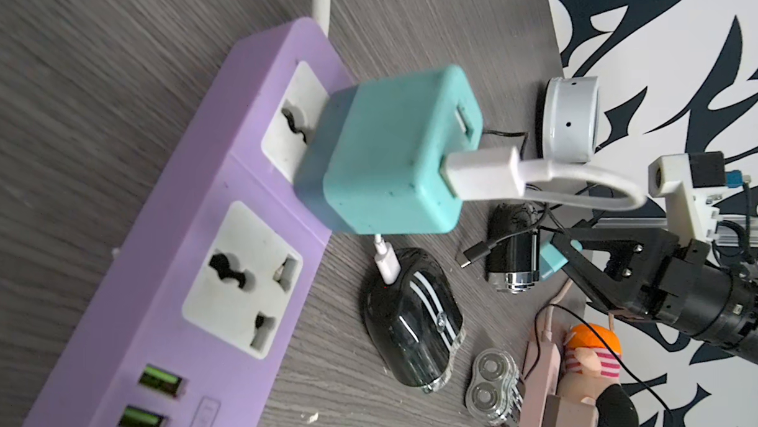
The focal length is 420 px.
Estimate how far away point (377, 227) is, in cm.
12.6
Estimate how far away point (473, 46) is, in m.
0.305
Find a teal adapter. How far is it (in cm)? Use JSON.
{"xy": [370, 183], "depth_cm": 11.1}
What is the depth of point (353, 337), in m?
0.214
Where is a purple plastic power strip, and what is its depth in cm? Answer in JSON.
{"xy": [135, 331], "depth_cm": 9.6}
